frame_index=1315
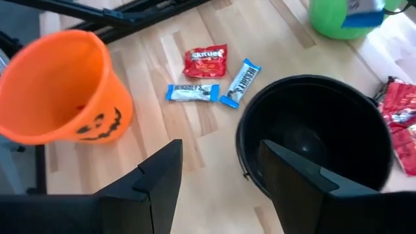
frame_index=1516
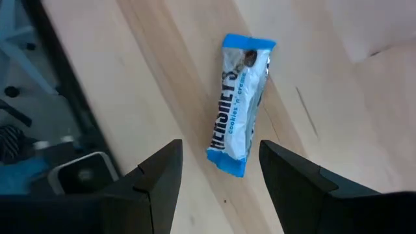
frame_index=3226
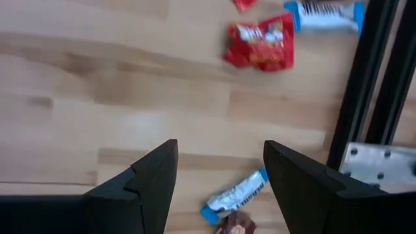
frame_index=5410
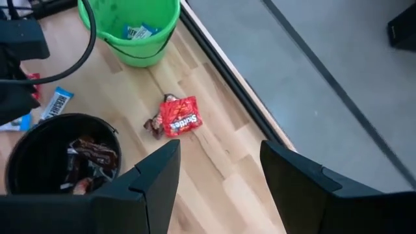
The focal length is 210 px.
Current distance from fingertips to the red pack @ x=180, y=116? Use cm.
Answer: 33.4
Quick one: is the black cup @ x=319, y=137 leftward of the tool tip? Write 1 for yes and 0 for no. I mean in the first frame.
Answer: 0
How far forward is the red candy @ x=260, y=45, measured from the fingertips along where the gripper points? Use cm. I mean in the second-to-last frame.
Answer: 12.3
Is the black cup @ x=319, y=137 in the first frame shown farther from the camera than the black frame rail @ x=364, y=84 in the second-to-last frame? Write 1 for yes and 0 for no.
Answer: 1
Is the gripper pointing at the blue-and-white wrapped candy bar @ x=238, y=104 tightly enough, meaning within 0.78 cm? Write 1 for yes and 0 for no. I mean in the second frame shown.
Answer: 0
